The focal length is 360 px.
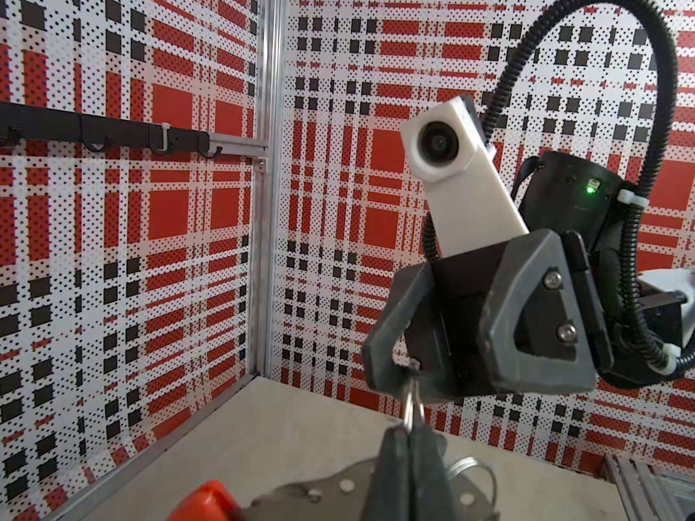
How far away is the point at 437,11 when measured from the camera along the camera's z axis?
1.933 ft

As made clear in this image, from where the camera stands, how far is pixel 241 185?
2.440ft

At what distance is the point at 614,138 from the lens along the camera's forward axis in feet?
1.691

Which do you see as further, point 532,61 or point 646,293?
point 532,61

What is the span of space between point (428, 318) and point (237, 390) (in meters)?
0.721

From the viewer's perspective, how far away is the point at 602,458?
62.2cm

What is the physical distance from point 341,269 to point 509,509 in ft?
1.583

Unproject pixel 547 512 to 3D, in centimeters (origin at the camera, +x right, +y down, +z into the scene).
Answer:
(30.1, 35.3, 51.4)

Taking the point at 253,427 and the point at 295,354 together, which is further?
the point at 295,354

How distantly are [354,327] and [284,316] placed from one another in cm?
16.8

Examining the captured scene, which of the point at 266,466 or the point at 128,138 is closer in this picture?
the point at 128,138

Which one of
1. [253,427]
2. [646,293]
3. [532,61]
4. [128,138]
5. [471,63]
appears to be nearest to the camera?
[646,293]

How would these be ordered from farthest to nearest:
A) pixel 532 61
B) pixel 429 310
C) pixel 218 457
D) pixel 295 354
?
pixel 295 354
pixel 218 457
pixel 532 61
pixel 429 310

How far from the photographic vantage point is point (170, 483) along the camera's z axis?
1.896 ft

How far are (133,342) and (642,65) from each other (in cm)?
88.9

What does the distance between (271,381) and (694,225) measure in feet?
2.714

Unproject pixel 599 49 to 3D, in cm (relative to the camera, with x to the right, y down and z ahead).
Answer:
(40.1, -31.4, 49.9)

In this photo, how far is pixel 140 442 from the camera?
0.666 metres

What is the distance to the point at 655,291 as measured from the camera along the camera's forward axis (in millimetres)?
235

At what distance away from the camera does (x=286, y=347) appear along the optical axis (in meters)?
0.865

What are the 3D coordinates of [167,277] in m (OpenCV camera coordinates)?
(-0.284, 0.023, 0.648)

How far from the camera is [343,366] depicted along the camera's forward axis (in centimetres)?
81.4

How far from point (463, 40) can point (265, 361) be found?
2.471 feet
